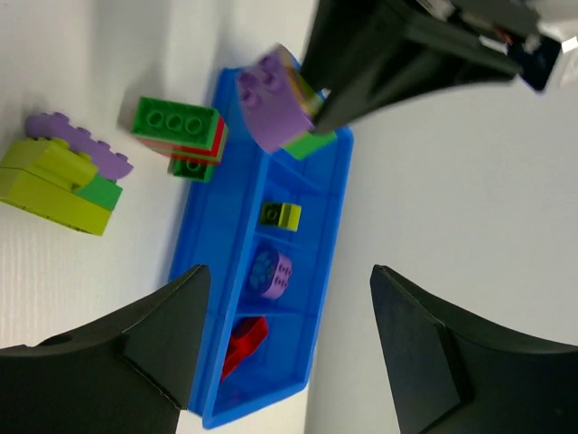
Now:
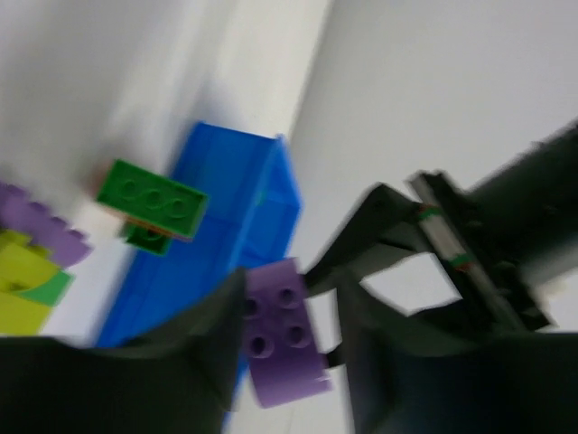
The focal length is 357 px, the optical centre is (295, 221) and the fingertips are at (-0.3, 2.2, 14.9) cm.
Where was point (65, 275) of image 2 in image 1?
[115, 186]
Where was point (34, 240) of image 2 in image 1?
[76, 148]
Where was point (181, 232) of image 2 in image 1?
[201, 144]
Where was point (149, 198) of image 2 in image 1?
[172, 122]
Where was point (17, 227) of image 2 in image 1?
[62, 137]
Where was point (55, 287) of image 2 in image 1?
[108, 194]
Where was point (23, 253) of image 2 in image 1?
[67, 154]
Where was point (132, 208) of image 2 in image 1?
[160, 133]
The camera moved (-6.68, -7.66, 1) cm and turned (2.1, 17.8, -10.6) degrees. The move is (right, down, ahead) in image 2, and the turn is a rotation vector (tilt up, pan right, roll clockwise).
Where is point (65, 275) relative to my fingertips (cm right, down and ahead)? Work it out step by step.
Same point in image 1: (115, 186)
Lens distortion: small
Corrected for the turn = (115, 186) rotated by (-2.1, -17.8, 10.6) degrees = (-42, 140)
Shift in y = 140 - 275 = -135 px
Pixels from centre = 140 - 221 = -81 px
Depth = (focal length * move down - pixels from centre * move ahead) / shift = (357 * (-7.66) - (-81) * 1) / (-135) = (-2734.62 - (-81)) / (-135) = -2653.62 / (-135) = 19.7 cm
Right of the camera: about -12.9 cm
Down from the camera: about 3.0 cm
Offset = (right, down, depth) - fingertips = (-12.9, 3.0, 19.7) - (-0.3, 2.2, 14.9) = (-12.6, 0.8, 4.8) cm
If I closed now, would that point be between the fingertips? no
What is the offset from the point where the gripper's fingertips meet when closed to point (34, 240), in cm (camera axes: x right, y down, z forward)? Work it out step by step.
Same point in image 1: (76, 148)
Lens distortion: small
Corrected for the turn = (76, 148) rotated by (-2.1, -17.8, 10.6) degrees = (-92, 80)
Shift in y = 80 - 240 = -160 px
Pixels from centre = 80 - 221 = -141 px
Depth = (focal length * move down - pixels from centre * move ahead) / shift = (357 * (-7.66) - (-141) * 1) / (-160) = (-2734.62 - (-141)) / (-160) = -2593.62 / (-160) = 16.2 cm
Right of the camera: about -12.0 cm
Down from the camera: about 0.9 cm
Offset = (right, down, depth) - fingertips = (-12.0, 0.9, 16.2) - (-0.3, 2.2, 14.9) = (-11.7, -1.3, 1.3) cm
If I closed now, would that point be between the fingertips? no
